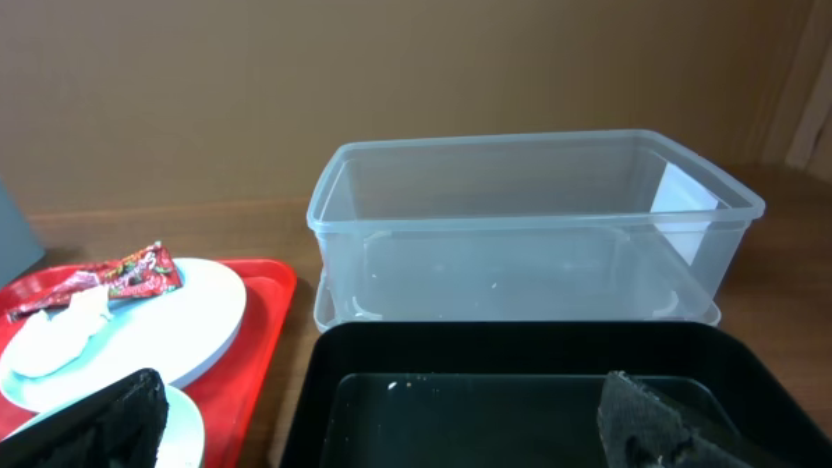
Question: the white plate seen at (170, 332) or the red foil wrapper closer to fingers
Answer: The answer is the white plate.

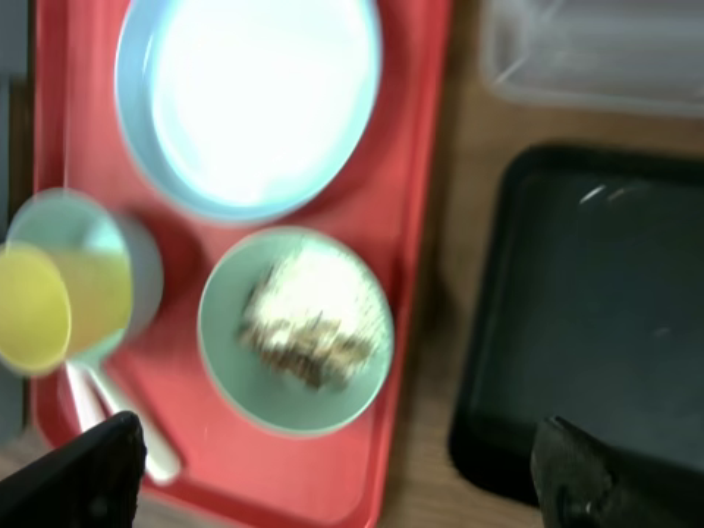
Question: the yellow cup or the black tray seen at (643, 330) closer to fingers
Answer: The answer is the black tray.

